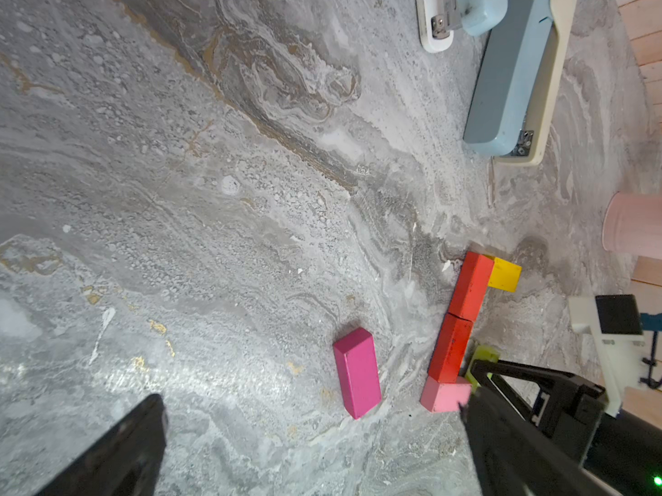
Question: What's the end-to-end length of the magenta block at column 353, row 349?
[A] 490 millimeters
[B] 124 millimeters
[C] 62 millimeters
[D] 246 millimeters
Answer: [C]

Question: Tell which is farther away: the red block at column 472, row 286 or the stapler at column 523, row 59.
[A] the stapler
[B] the red block
Answer: [B]

Question: Could you estimate how far the magenta block at column 353, row 349 is from the camera?
[A] 222 millimeters
[B] 407 millimeters
[C] 121 millimeters
Answer: [A]

